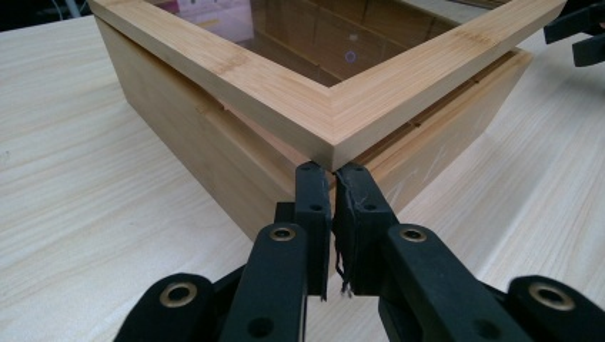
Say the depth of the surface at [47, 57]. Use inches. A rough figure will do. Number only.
12
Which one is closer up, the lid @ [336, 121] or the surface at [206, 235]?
lid @ [336, 121]
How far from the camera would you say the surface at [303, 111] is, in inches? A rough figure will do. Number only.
4
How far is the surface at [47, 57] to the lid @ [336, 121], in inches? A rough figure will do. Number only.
14
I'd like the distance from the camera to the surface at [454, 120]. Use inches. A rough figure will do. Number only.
7
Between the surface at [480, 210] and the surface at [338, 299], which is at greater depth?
surface at [480, 210]
